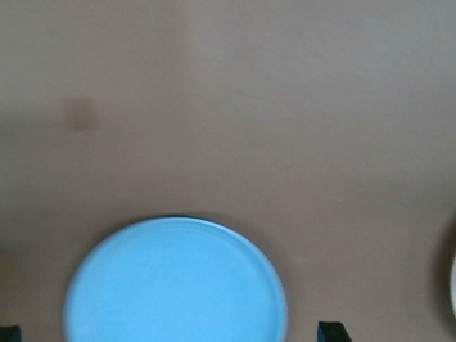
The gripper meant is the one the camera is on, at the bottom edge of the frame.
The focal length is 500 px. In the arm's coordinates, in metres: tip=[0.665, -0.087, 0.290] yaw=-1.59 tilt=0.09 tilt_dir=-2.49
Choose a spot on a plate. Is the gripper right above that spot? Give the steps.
Plate: at (176, 307)
Where the gripper would land: (175, 164)
Error right in the picture ≈ -0.003 m
Error up in the picture ≈ -0.137 m
Picture right, in the arm's axes = (cos(yaw), sin(yaw)) = (cos(-1.59), sin(-1.59)) = (-0.019, -1.000)
Picture up, in the arm's axes = (-sin(yaw), cos(yaw)) = (1.000, -0.019)
Move = error right × picture right + error up × picture up = -0.003 × (-0.019, -1.000) + (-0.137) × (1.000, -0.019) = (-0.137, 0.006) m
Target = tip + move = (0.665, -0.087) + (-0.137, 0.006) = (0.528, -0.081) m
Distance to move = √((-0.137)² + 0.006²) = 0.137 m
Lined up (within 0.02 m)? 0.137 ≥ 0.02, so no
